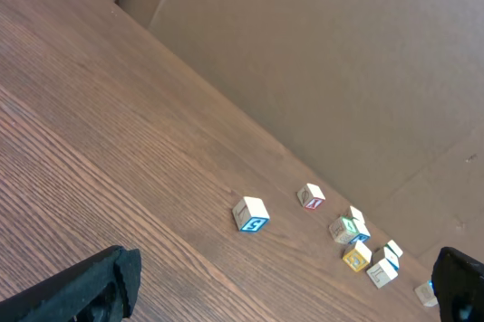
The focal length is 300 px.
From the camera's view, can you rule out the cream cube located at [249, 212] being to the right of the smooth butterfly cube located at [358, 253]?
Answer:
yes
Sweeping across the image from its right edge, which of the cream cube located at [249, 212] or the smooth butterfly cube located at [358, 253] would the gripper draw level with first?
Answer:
the smooth butterfly cube
